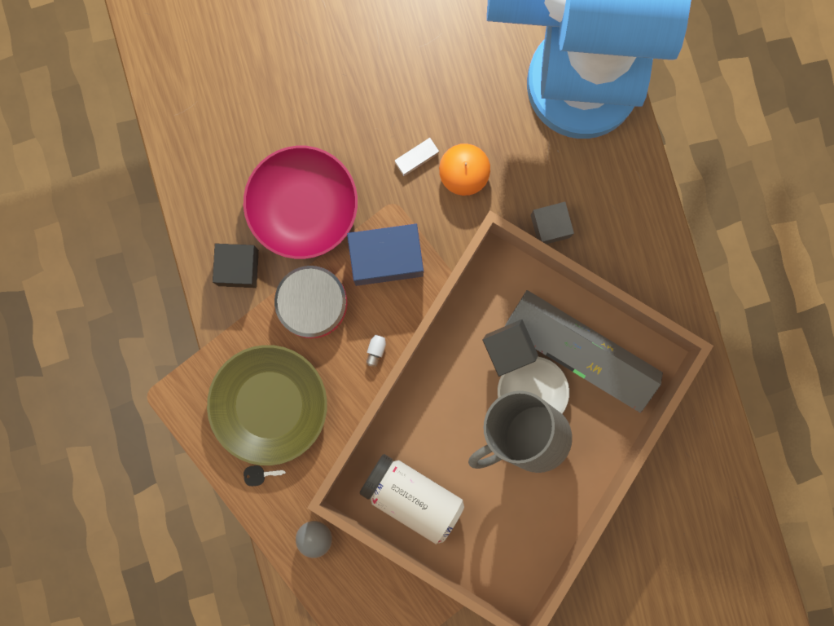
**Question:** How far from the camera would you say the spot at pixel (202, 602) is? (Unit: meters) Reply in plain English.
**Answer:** Measured from the camera, the spot at pixel (202, 602) is 2.43 m away.

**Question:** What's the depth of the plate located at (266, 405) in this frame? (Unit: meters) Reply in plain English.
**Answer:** The camera sees the plate located at (266, 405) at a depth of 1.52 m.

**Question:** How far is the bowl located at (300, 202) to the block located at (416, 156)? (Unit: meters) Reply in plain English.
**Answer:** Between the bowl located at (300, 202) and the block located at (416, 156), the distance is 0.15 m.

